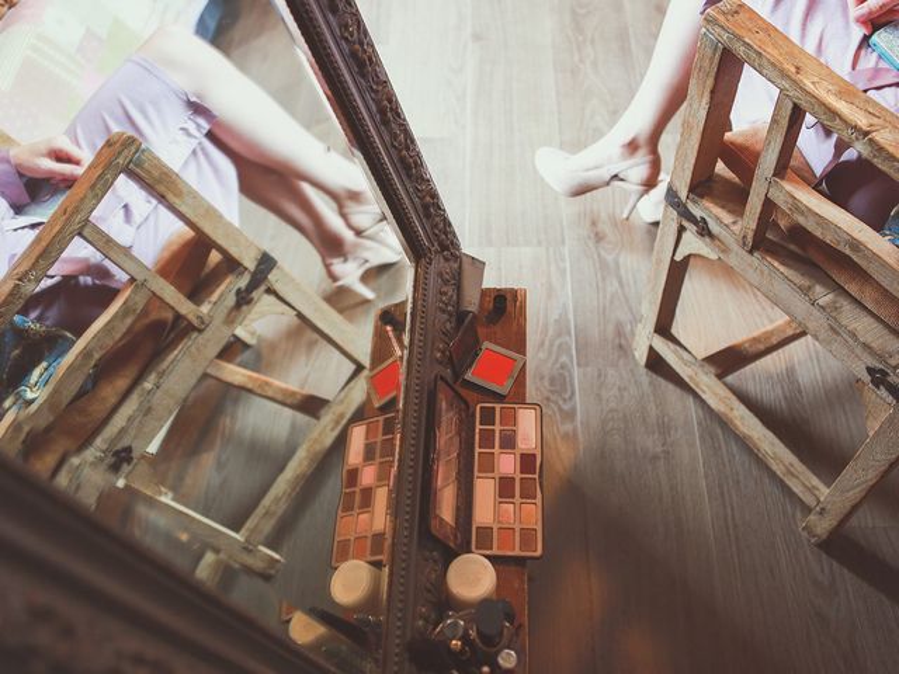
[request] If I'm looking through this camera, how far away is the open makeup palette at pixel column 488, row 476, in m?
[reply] 1.154 meters.
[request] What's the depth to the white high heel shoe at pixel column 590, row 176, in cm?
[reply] Looks like 177.7 centimeters.
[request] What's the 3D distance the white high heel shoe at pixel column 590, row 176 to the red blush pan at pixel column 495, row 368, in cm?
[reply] They're about 65.8 centimeters apart.
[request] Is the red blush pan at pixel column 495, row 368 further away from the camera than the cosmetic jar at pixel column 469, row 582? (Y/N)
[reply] Y
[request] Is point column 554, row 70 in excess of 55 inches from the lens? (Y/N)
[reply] Y
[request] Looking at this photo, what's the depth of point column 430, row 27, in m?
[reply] Looks like 2.095 meters.
